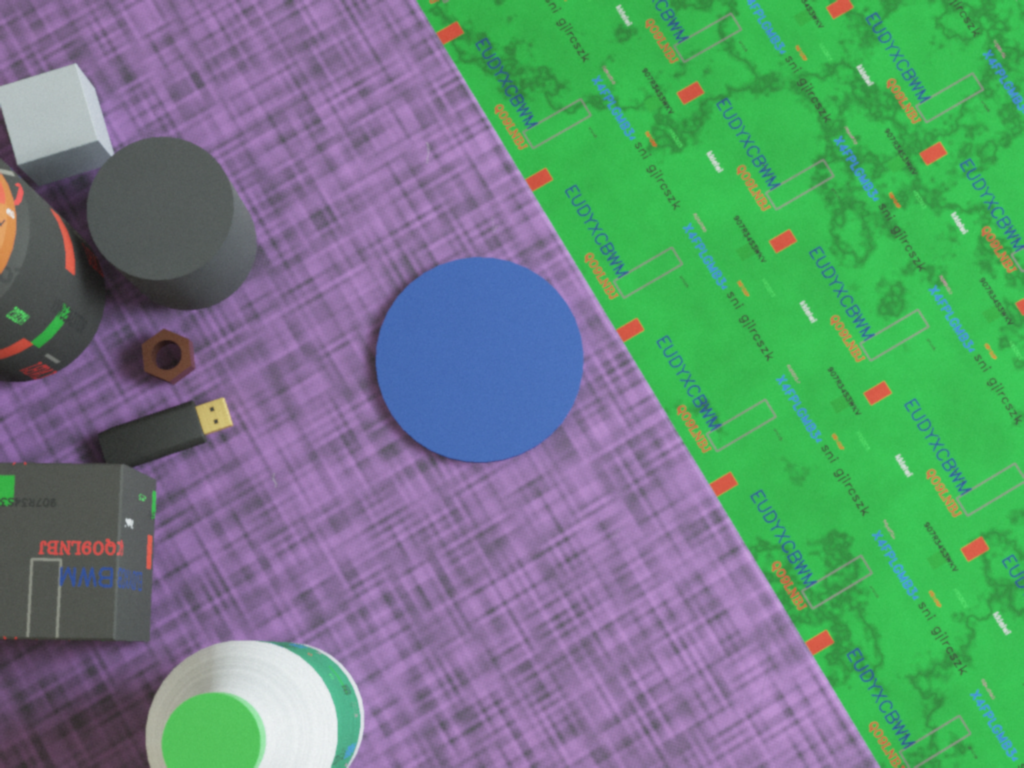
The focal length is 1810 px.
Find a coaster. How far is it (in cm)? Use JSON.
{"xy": [479, 360], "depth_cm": 74.5}
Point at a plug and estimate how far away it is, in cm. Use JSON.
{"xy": [163, 432], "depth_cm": 73.7}
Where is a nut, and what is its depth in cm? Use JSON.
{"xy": [157, 345], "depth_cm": 74.3}
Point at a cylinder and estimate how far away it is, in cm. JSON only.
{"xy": [172, 223], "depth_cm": 69.4}
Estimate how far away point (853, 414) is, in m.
1.60
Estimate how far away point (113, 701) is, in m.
0.73
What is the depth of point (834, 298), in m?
1.62
